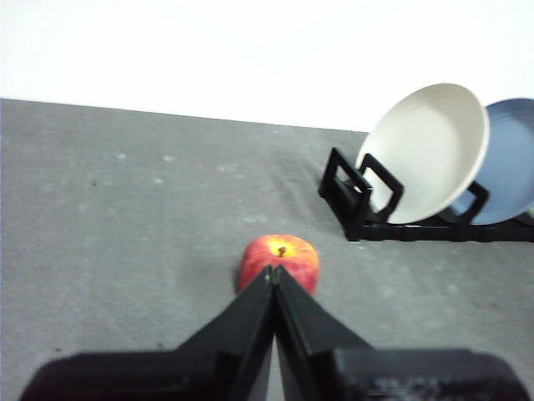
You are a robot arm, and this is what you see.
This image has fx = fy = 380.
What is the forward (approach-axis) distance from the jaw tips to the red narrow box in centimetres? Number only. not in this picture
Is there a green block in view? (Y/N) N
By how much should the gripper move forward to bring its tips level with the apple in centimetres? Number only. 17.3
